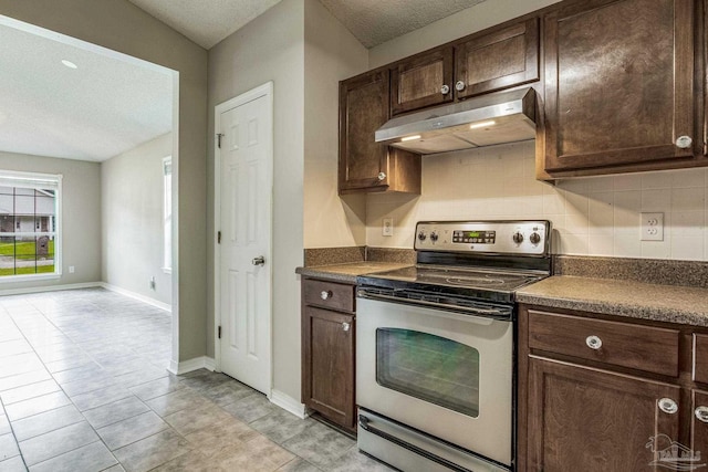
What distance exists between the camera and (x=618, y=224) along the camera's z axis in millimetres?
1756

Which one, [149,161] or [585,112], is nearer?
[585,112]

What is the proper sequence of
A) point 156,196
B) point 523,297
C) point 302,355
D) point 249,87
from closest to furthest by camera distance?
point 523,297, point 302,355, point 249,87, point 156,196

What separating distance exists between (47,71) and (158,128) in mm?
1422

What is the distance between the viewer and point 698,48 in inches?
52.2

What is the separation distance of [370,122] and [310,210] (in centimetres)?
69

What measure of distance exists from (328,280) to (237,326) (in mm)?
1137

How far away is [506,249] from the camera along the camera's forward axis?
2.01 metres

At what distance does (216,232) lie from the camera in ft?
9.97

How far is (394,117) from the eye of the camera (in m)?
2.21

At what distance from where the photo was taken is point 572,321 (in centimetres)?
131

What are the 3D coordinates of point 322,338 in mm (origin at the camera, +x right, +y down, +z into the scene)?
(-188, 615, 2160)

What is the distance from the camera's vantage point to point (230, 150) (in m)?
2.91

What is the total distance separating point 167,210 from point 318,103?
12.1 ft

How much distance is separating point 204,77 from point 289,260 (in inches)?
75.0

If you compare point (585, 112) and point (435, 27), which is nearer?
point (585, 112)

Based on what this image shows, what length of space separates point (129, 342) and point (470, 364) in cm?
368

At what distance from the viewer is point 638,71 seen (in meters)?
1.44

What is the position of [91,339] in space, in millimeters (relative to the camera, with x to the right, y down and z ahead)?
(-2806, 1111, 3859)

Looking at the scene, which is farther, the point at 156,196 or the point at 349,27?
the point at 156,196

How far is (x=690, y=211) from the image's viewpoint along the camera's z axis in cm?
160

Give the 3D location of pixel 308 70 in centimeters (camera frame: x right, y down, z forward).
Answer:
(-29, -106, 231)

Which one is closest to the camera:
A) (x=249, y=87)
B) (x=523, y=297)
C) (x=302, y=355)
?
(x=523, y=297)
